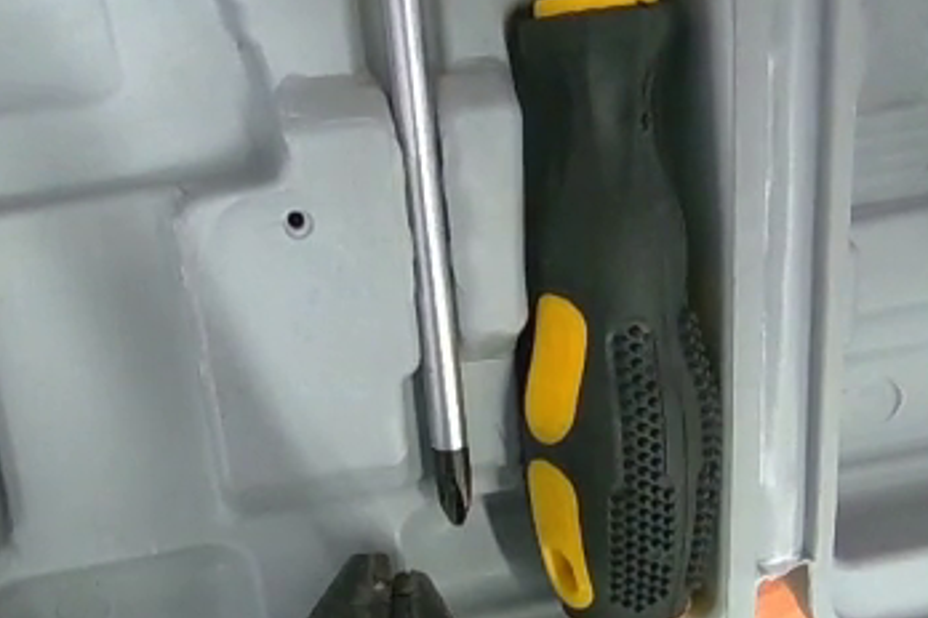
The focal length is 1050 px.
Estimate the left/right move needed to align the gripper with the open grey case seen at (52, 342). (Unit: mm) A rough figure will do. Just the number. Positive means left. 42
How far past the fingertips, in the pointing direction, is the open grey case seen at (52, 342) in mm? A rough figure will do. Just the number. 12
